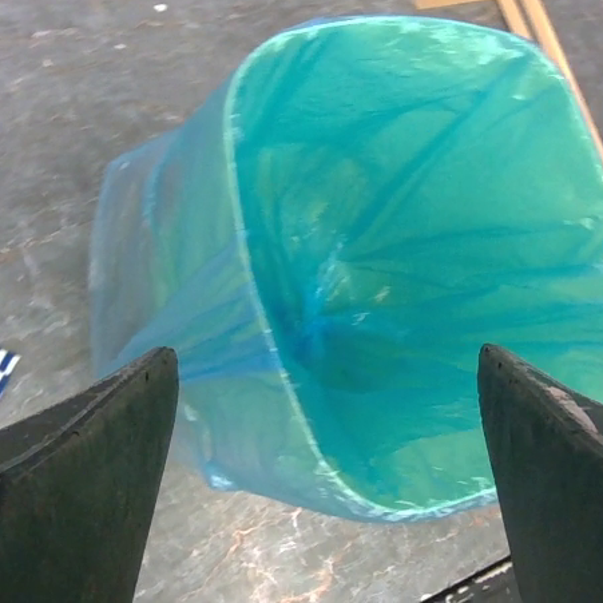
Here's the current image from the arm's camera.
> Tell me how far into the scene the trash bag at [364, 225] sits, measured from the camera.
About 0.443m.
> If you want to line up with the trash bag, is it a left or a right move?
Right.
